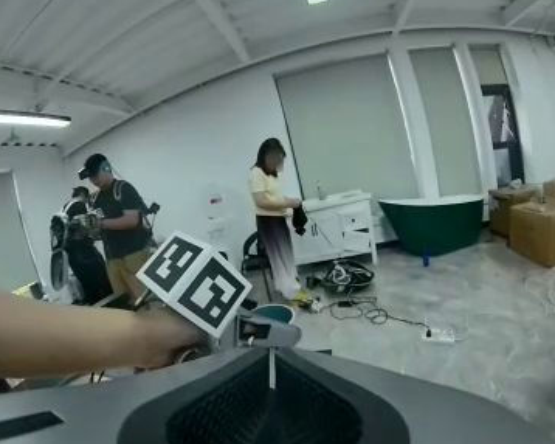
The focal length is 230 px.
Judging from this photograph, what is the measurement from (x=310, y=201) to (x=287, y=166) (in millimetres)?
575

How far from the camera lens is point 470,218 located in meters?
2.131

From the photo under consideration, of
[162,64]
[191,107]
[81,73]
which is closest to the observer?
[81,73]

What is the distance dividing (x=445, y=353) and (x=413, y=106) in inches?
110.36

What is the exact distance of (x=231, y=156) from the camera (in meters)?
3.034

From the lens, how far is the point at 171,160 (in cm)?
316.2

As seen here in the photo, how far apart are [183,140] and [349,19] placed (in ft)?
8.749

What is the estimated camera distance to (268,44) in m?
2.512

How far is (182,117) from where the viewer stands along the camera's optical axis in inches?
119.52

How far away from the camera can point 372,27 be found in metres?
2.269

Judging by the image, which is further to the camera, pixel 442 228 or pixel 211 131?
pixel 211 131

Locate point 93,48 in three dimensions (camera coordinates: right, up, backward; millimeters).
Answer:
(-1805, 1728, -1660)

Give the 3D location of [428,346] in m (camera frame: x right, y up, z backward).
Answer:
(0.889, -0.726, -1.127)

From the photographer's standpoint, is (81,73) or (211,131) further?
(211,131)

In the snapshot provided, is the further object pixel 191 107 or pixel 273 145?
pixel 191 107

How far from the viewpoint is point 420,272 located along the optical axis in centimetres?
201.6

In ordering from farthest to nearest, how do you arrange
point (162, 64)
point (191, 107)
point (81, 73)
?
point (191, 107) > point (162, 64) > point (81, 73)

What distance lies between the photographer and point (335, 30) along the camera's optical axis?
2.360m

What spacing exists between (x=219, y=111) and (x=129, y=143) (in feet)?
5.124

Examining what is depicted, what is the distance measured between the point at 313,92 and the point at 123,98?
2675 mm

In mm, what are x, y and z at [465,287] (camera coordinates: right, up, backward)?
(1516, -517, -1539)

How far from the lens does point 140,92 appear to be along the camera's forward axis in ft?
9.317

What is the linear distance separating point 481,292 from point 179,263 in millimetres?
2110
